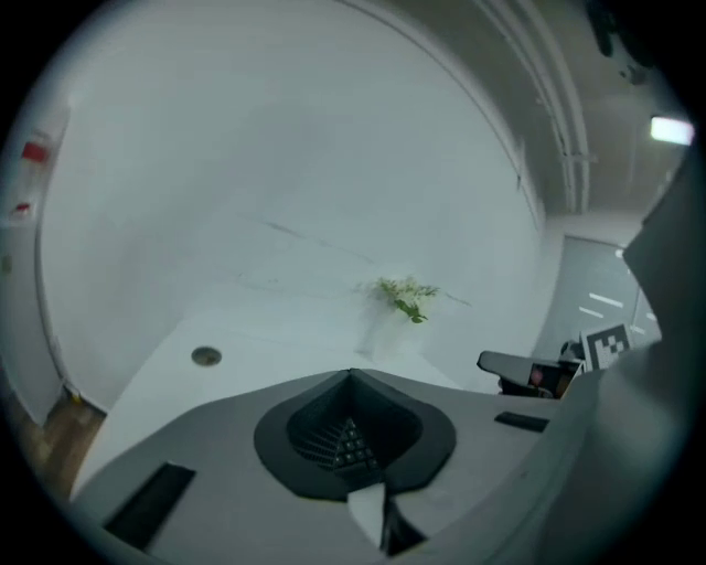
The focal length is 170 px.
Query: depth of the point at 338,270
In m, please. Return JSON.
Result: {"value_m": 0.479}
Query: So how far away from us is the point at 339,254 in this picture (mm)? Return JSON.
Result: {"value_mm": 468}
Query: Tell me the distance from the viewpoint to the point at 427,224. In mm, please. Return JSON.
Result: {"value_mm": 568}
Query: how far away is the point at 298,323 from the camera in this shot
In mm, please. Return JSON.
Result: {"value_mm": 469}
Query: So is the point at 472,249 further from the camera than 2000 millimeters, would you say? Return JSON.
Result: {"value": false}
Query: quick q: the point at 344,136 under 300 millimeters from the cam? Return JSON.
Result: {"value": false}
